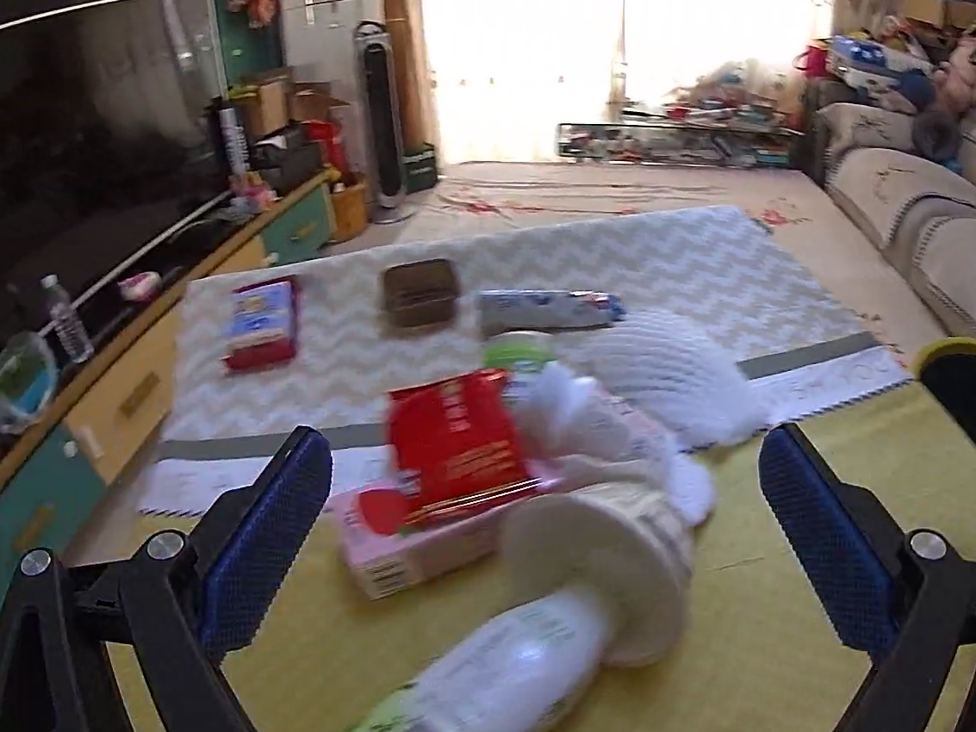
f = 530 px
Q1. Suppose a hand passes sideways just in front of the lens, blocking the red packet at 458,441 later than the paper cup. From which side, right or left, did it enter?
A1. right

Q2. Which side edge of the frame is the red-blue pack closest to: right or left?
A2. left

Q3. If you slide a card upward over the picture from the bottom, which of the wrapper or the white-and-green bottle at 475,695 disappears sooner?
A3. the white-and-green bottle

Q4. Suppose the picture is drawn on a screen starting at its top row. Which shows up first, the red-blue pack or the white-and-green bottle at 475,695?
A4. the red-blue pack

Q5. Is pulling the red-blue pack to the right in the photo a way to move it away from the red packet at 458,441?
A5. no

